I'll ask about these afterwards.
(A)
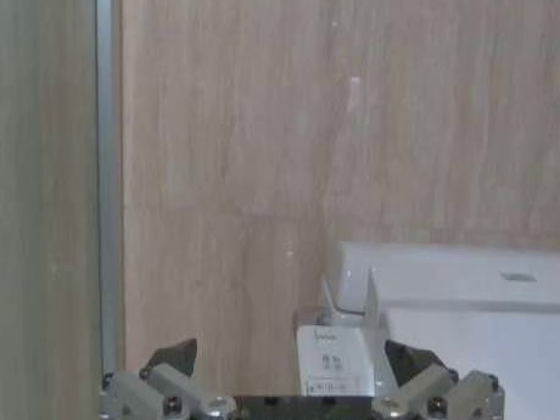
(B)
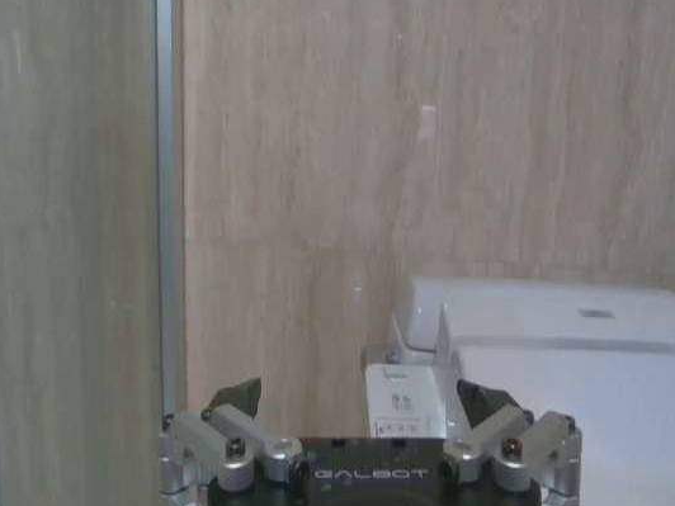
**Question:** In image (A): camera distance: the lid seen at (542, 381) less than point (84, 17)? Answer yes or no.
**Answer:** Yes

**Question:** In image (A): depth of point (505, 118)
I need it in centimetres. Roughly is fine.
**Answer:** 72 cm

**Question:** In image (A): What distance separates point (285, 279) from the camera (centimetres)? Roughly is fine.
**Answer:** 74 cm

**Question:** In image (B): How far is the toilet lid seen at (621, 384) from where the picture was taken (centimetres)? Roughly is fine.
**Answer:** 39 cm

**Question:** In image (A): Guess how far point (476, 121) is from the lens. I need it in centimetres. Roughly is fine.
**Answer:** 72 cm

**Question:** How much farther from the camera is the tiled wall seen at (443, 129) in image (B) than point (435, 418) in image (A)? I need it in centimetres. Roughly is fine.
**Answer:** 59 cm

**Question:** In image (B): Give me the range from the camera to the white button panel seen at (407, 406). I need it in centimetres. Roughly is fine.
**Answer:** 47 cm

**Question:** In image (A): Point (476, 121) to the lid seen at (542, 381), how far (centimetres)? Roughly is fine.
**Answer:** 44 cm

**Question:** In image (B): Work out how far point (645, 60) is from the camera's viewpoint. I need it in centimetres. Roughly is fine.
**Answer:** 68 cm

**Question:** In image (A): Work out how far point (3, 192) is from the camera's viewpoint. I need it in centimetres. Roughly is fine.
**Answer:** 68 cm

